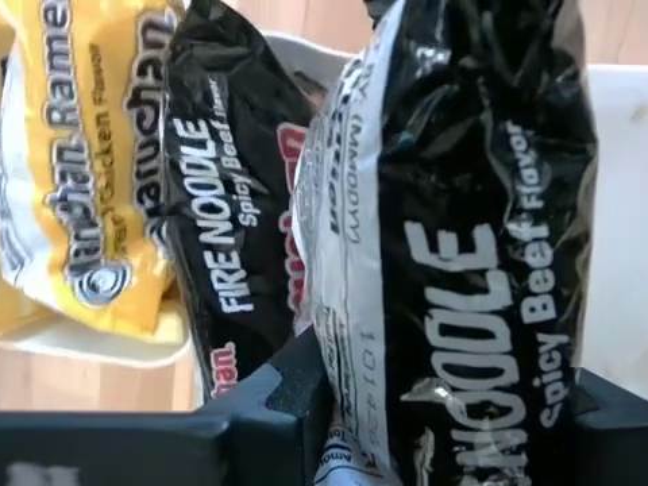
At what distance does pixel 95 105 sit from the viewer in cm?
13.1

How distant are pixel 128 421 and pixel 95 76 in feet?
0.39

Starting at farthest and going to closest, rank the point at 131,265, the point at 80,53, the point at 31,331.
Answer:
the point at 31,331 > the point at 131,265 > the point at 80,53

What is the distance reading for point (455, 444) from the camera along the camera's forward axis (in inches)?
2.35

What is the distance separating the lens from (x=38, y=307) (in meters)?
0.17

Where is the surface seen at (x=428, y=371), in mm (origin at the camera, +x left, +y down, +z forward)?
(-14, 18, 59)

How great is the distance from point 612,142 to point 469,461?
0.610 feet

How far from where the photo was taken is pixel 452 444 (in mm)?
60

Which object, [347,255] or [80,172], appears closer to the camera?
[347,255]

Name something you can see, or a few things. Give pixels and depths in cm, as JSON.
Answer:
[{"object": "dark noodle packet", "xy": [467, 230], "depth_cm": 5.4}]

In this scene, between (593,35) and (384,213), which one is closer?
(384,213)

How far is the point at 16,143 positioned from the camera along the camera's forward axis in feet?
0.44

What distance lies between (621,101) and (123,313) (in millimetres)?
219

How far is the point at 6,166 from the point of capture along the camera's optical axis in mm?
137

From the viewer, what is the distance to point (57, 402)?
11.20 inches

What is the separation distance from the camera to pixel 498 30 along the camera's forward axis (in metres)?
0.05

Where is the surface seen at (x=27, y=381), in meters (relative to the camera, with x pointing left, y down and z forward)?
(0.184, 0.086, 0.287)

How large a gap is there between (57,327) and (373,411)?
0.529 feet
